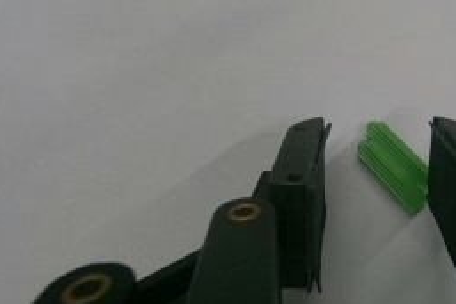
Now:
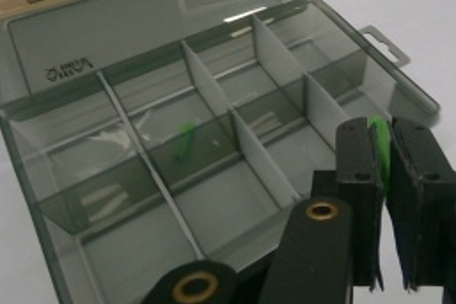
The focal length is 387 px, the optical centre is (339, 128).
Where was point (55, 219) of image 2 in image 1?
out of view
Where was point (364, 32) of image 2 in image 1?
out of view
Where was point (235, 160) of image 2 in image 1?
out of view
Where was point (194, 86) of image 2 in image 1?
out of view
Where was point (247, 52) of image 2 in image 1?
out of view
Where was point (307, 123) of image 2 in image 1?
out of view
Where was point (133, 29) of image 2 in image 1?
out of view
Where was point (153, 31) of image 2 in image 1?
out of view
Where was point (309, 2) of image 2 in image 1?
out of view
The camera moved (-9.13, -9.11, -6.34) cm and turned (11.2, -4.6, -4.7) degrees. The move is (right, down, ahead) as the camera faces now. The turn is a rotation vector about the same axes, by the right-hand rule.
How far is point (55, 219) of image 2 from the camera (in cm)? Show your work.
In image 1: out of view, so can't triangulate
Depth ≈ 17.9 cm
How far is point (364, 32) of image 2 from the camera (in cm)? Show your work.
In image 1: out of view, so can't triangulate
Depth ≈ 26.4 cm
